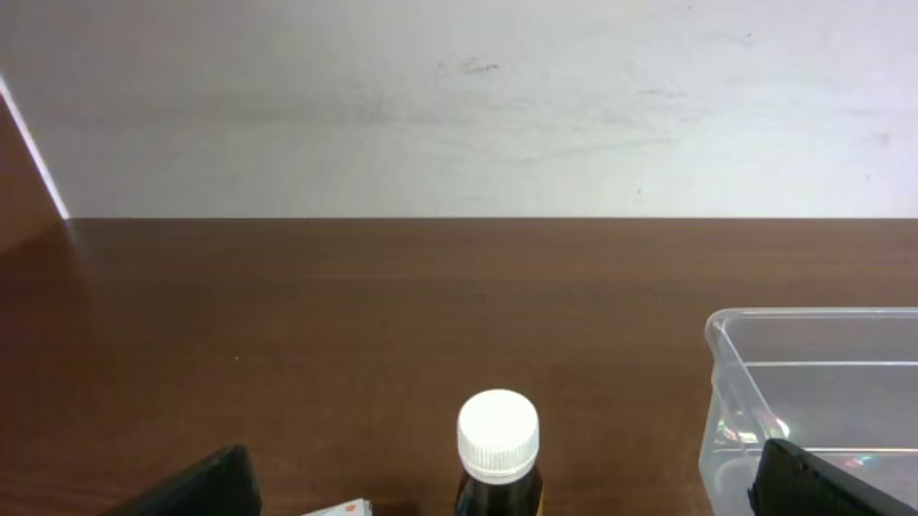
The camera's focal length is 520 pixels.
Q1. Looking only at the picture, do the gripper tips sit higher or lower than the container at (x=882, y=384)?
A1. lower

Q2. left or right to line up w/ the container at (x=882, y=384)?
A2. right

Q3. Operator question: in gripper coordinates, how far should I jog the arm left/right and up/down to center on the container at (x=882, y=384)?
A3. right by 20.7 cm / down by 10.1 cm

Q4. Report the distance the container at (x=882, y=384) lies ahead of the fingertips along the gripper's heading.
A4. roughly 16.2 cm

